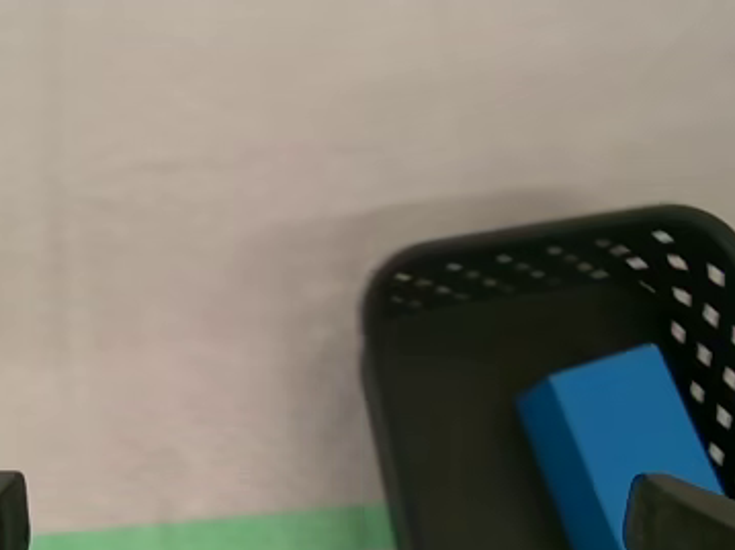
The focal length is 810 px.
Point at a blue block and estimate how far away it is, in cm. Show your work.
Pixel: (609, 420)
Edge pixels: (557, 507), (700, 446)
Span in the image = √((700 - 557)² + (507 - 446)²) = 155 px
Physical span ≈ 5.3 cm
Distance from the camera = focal length · physical span / span in the image = 810 · 5.3 / 155 = 27.7 cm
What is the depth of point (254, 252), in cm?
33.1
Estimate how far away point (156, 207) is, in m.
0.337
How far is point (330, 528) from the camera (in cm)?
30.6
